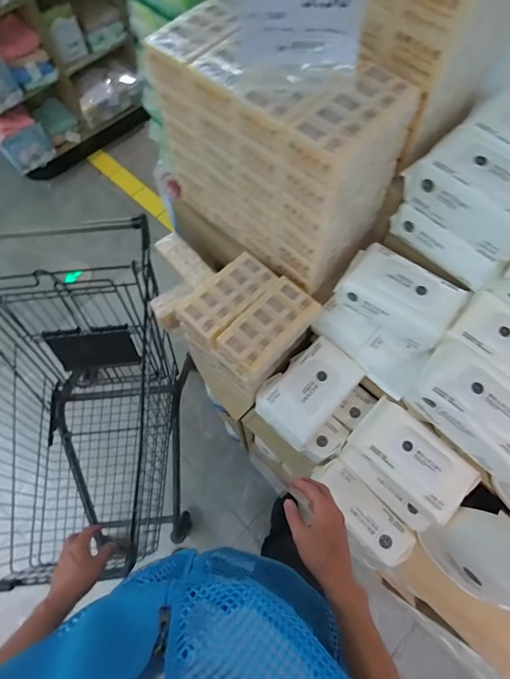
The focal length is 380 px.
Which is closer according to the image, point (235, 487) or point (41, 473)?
point (41, 473)

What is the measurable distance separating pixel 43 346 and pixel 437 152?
1.016 meters

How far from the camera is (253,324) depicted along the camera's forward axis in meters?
0.638

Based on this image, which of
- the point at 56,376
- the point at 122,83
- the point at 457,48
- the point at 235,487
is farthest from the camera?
the point at 122,83

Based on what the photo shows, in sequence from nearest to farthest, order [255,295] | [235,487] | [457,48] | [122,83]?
1. [457,48]
2. [255,295]
3. [235,487]
4. [122,83]

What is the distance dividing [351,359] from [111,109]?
208.3cm

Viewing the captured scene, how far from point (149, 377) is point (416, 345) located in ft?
2.459

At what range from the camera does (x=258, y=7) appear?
1.425 ft

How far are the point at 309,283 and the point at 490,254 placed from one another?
0.281 m

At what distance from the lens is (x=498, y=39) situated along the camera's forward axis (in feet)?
1.752

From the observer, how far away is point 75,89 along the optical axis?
6.509ft

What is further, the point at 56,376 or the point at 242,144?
the point at 56,376

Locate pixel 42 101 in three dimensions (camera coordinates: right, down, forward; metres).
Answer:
(-1.078, -1.209, 1.930)

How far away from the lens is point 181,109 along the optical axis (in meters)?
0.590

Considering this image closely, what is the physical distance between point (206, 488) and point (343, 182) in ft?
4.313

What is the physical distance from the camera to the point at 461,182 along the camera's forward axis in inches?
20.81

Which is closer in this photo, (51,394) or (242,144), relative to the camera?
(242,144)

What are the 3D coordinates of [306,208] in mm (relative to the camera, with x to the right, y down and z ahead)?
(73, -187, 541)

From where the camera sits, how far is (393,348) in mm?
676

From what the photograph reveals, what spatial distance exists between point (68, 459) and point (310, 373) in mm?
857

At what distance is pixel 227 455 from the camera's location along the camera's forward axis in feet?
5.047

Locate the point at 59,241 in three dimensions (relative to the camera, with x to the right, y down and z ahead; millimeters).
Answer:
(-1029, -515, 2001)

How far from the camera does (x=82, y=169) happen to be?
214.5cm
